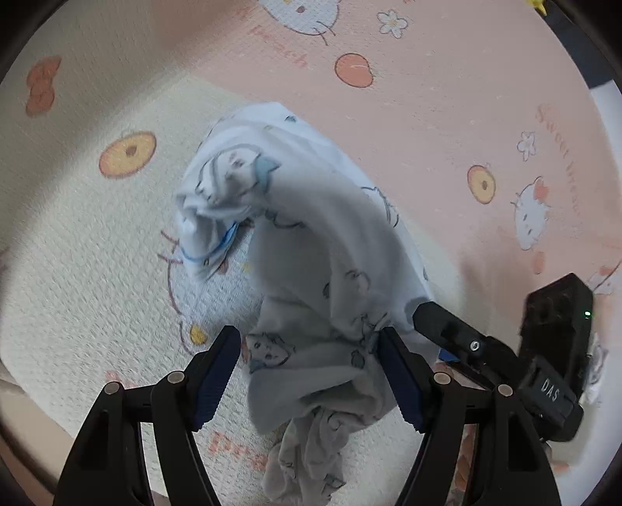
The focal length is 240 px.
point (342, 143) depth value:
21.6 centimeters
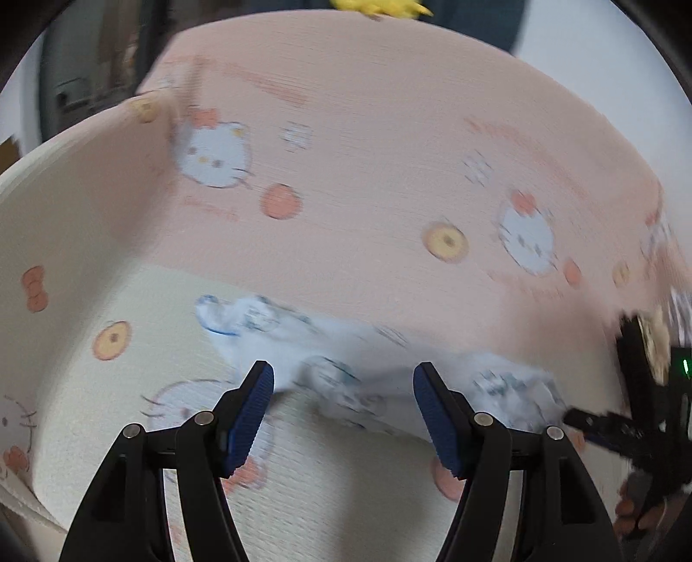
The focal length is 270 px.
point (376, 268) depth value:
35.6 centimeters
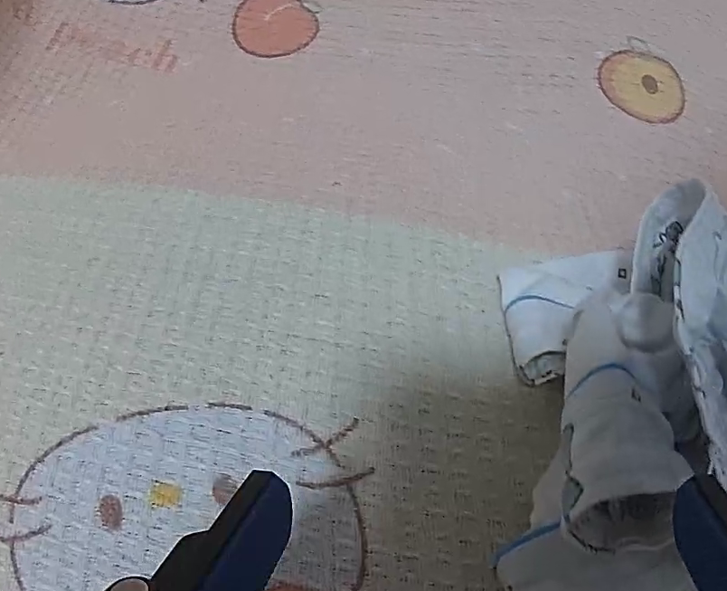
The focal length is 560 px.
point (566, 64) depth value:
34.1 centimeters
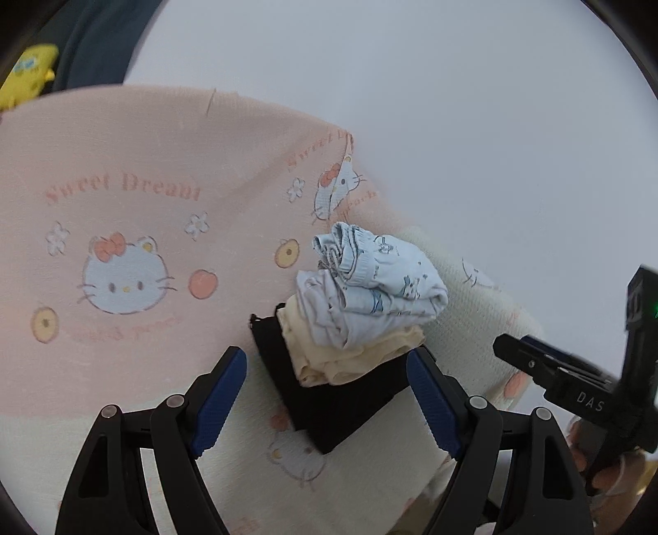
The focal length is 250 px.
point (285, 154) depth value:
54.1 centimeters
